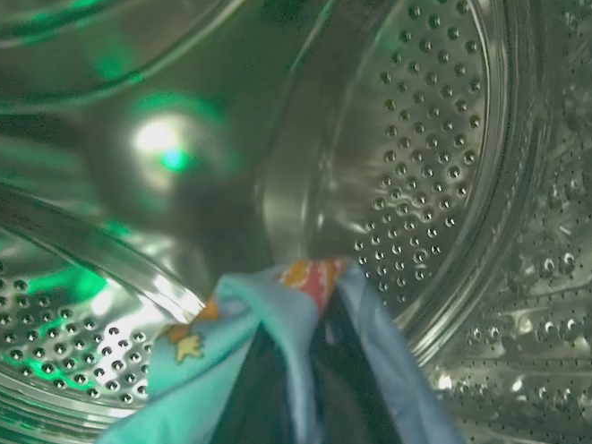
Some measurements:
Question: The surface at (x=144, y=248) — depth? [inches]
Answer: approximately 12 in

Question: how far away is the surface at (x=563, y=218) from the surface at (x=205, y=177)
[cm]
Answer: approximately 24 cm

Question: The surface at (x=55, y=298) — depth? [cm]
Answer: approximately 35 cm

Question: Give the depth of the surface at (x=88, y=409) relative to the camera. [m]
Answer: approximately 0.39 m

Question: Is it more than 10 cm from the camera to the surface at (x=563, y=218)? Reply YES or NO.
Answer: YES

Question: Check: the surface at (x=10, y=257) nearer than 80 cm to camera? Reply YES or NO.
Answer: YES

